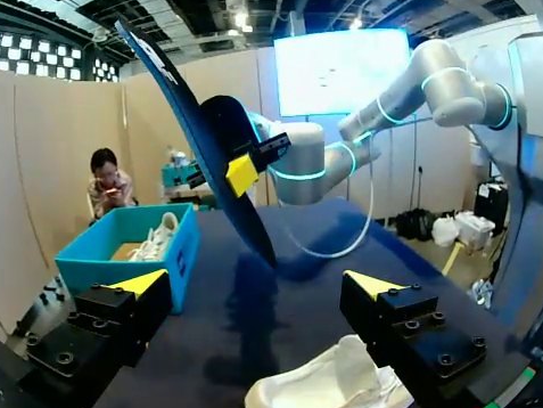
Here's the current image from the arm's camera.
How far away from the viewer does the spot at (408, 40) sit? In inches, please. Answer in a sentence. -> In this image, the depth of the spot at (408, 40) is roughly 48.0 in.
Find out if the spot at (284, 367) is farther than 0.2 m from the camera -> yes
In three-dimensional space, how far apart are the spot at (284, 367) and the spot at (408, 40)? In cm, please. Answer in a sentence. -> The spot at (408, 40) lies at a distance from the spot at (284, 367) of about 193.0 cm.
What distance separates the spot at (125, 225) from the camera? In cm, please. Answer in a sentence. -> Measured from the camera, the spot at (125, 225) is 73.5 cm away.
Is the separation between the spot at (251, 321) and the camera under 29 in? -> yes
